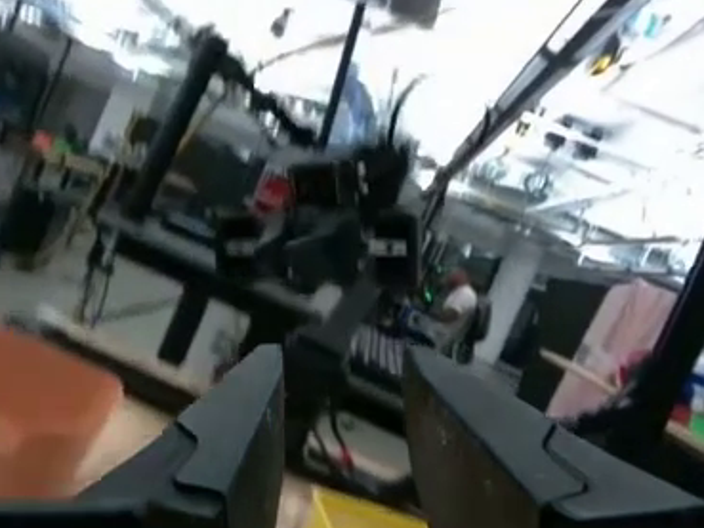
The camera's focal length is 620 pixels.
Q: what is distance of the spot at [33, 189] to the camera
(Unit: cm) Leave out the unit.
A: 387.0
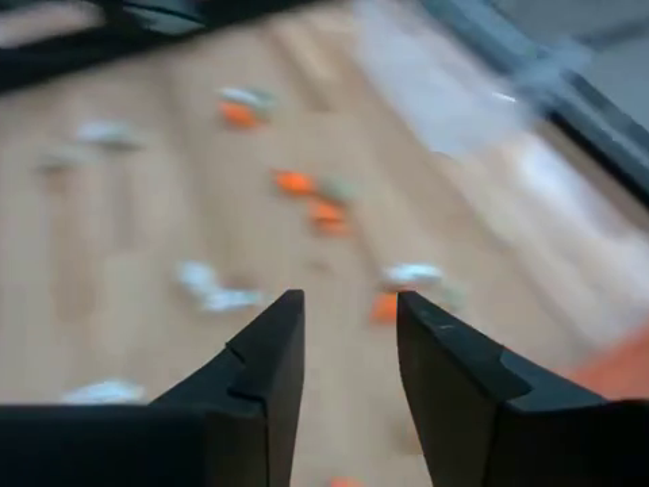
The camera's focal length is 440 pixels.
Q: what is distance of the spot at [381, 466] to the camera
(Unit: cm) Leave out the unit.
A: 27.8
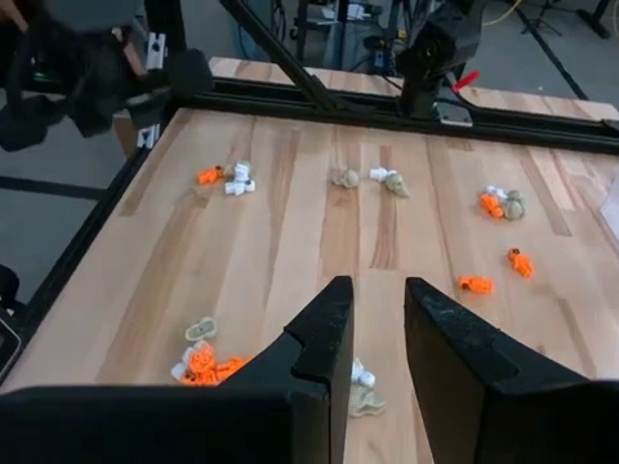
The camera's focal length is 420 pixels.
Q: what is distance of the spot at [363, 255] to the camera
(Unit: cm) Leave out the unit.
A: 44.7
